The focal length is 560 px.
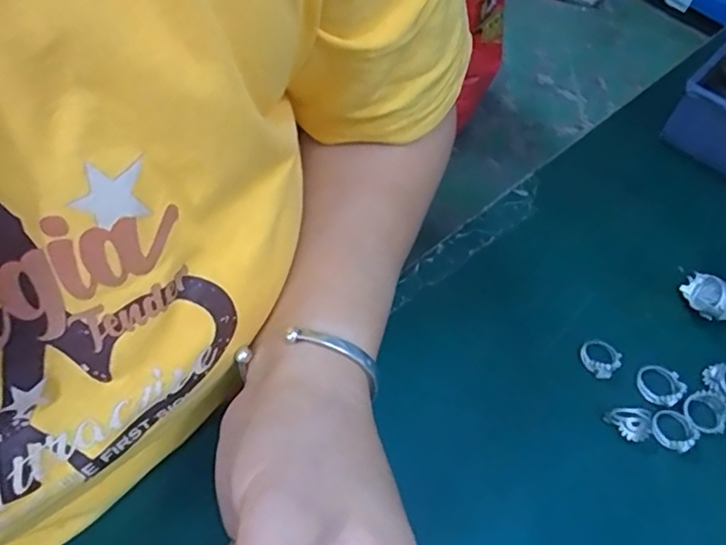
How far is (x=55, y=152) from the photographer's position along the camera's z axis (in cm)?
14.4

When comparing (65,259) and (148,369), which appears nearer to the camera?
(65,259)

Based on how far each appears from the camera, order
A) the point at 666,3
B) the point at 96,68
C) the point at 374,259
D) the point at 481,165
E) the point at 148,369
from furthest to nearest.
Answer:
1. the point at 666,3
2. the point at 481,165
3. the point at 374,259
4. the point at 148,369
5. the point at 96,68

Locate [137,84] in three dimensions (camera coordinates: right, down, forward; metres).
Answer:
(-0.057, -0.047, 0.140)

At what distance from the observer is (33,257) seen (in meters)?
0.161

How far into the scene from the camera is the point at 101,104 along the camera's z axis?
0.460 ft

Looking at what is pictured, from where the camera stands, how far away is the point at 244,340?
223 mm

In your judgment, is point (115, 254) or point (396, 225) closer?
point (115, 254)

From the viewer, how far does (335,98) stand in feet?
0.718

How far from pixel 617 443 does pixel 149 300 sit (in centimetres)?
24.6

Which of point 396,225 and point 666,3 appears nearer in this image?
point 396,225

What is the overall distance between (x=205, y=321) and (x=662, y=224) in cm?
32.3

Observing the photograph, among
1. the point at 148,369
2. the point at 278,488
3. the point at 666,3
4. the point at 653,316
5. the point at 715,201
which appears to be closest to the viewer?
the point at 278,488

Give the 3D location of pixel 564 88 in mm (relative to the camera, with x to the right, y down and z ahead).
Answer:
(585, -535, 1611)

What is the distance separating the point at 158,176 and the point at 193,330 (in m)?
0.060

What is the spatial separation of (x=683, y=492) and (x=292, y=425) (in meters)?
0.221

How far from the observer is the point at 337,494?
0.553 feet

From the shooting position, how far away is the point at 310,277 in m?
0.224

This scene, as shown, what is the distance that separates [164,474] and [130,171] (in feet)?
0.581

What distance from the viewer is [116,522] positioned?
10.48 inches

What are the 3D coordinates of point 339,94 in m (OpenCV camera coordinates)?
(-0.009, -0.069, 0.216)

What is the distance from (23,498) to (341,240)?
0.473ft

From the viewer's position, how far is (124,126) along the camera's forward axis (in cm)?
14.7
